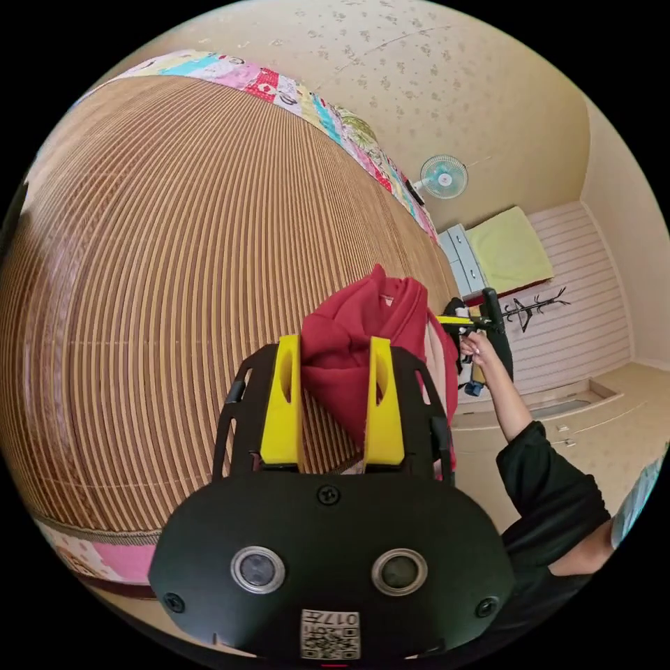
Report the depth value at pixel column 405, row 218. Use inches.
37.5 inches
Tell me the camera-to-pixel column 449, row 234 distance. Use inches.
94.8 inches
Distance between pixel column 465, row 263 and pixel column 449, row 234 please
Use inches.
20.5 inches
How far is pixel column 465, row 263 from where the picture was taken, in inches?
90.9 inches
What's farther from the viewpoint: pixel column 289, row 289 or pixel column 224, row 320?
pixel column 289, row 289
